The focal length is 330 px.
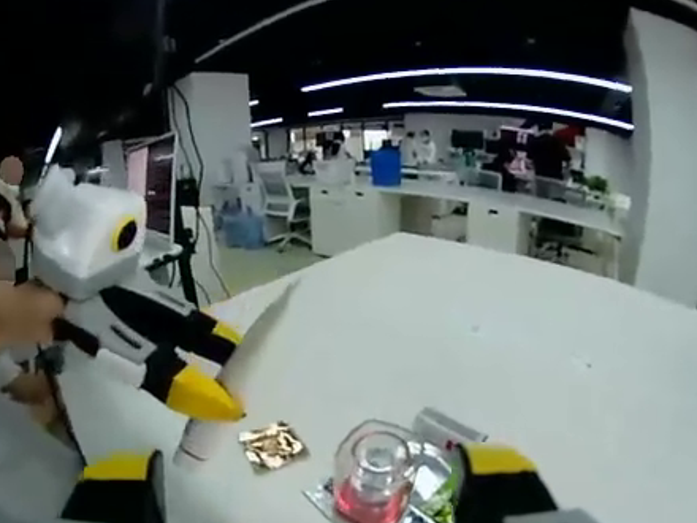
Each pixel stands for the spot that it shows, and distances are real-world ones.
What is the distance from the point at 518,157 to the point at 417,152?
5.579 feet

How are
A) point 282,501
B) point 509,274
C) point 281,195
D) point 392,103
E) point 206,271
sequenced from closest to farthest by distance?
point 282,501 → point 509,274 → point 206,271 → point 281,195 → point 392,103

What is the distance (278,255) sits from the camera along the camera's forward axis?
330.6 centimetres

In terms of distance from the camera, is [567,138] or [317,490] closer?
[317,490]

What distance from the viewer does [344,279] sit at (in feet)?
2.580

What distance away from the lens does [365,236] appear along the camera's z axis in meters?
2.888

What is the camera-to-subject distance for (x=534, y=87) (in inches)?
164.24

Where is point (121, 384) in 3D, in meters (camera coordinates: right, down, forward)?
(-0.342, 0.180, 0.392)

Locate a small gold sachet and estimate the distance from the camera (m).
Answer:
(271, 444), 0.315 m

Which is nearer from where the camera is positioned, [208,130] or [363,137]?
[208,130]

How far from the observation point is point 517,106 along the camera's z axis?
4.446m

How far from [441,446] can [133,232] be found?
34.5 centimetres

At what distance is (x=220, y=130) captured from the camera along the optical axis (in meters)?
4.208

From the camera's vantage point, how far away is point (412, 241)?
3.676 feet

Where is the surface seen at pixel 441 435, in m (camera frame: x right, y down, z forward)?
(0.103, 0.178, 0.308)

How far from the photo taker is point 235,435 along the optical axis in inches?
12.87

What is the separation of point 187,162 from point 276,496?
423.1cm

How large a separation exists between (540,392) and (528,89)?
5.530 metres

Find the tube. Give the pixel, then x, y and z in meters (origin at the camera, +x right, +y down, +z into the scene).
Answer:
[233, 382], at (-0.069, 0.073, 0.185)

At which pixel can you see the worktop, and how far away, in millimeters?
[566, 351], 473 millimeters
